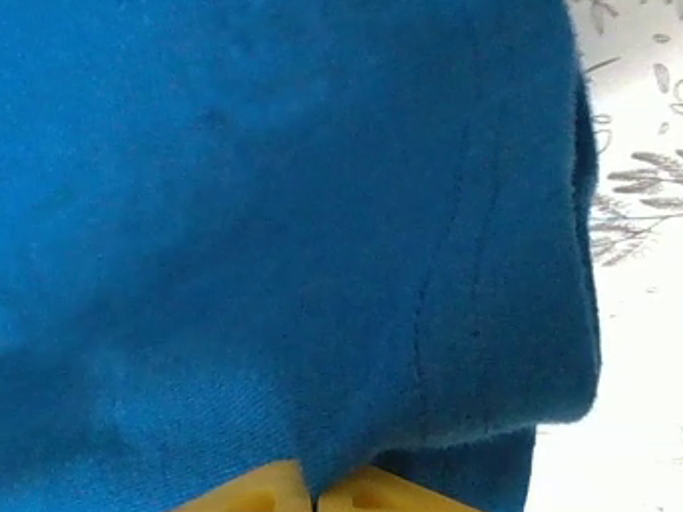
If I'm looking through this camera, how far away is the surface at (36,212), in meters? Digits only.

0.230

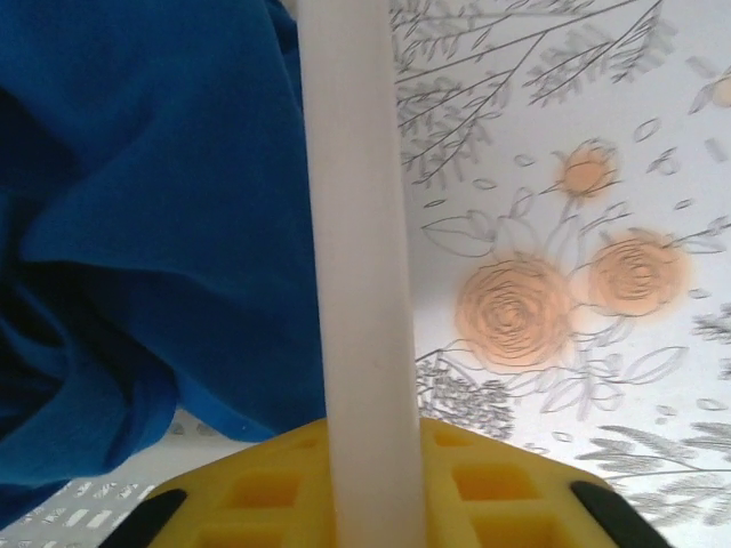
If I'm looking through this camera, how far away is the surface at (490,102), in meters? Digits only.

0.158

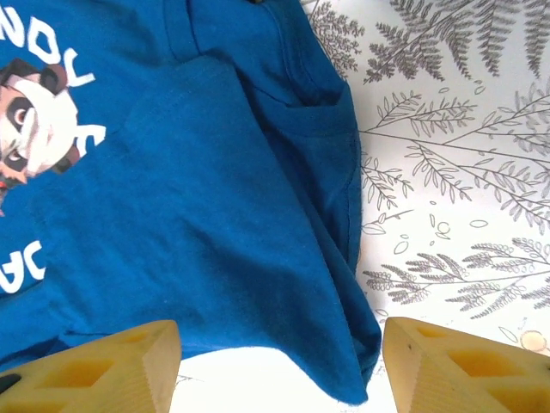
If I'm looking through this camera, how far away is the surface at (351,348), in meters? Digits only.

0.162

